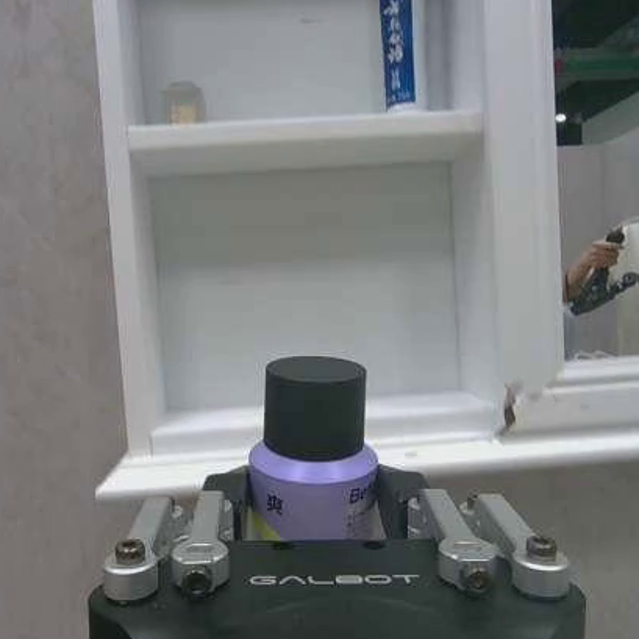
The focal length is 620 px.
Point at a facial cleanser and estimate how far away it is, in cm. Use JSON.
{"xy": [397, 33], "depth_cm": 48.9}
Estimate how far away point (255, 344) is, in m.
0.537
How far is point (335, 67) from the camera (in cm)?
52.1
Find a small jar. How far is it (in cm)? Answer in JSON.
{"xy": [183, 103], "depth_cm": 46.8}
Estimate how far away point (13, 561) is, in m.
0.546
